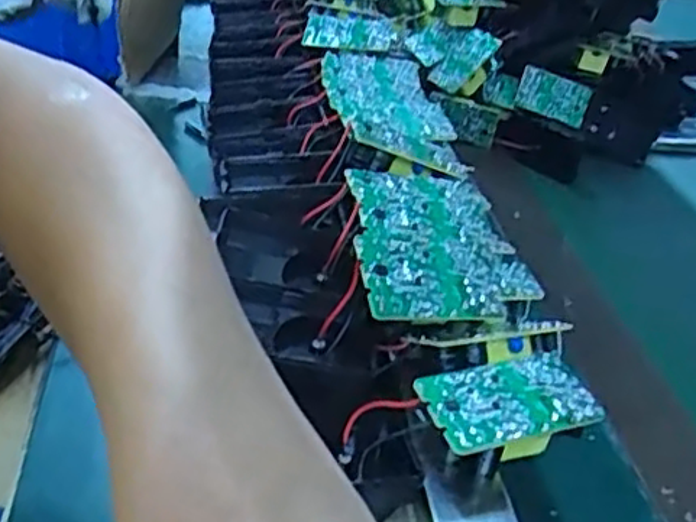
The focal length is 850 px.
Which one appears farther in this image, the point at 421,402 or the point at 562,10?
the point at 562,10

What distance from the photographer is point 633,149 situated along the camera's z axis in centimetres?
73.8

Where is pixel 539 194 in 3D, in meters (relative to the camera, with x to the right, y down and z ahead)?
(0.151, -0.053, 0.676)

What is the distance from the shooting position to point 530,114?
27.97 inches

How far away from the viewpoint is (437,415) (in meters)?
0.304

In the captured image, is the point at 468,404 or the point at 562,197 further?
the point at 562,197

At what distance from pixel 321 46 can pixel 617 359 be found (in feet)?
0.969

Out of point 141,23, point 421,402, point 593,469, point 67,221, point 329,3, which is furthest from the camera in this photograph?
point 141,23

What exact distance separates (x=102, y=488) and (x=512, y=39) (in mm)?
516

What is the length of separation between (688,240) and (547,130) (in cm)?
16.5

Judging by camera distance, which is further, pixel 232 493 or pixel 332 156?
pixel 332 156

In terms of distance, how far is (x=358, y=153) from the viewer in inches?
17.02

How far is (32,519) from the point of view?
36.3 centimetres

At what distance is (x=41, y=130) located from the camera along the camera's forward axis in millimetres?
281

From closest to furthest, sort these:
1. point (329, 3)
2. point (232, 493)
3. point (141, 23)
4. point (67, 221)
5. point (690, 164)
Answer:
point (232, 493) → point (67, 221) → point (329, 3) → point (690, 164) → point (141, 23)

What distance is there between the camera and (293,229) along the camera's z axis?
38.2 cm

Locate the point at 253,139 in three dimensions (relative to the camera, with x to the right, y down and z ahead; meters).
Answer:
(-0.055, -0.071, 0.492)

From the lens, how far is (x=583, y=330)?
0.480m

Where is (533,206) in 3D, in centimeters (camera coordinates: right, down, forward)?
(14.1, -4.2, 65.0)

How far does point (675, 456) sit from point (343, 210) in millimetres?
203

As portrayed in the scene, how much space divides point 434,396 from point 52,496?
18.3 centimetres

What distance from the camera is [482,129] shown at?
71.5cm
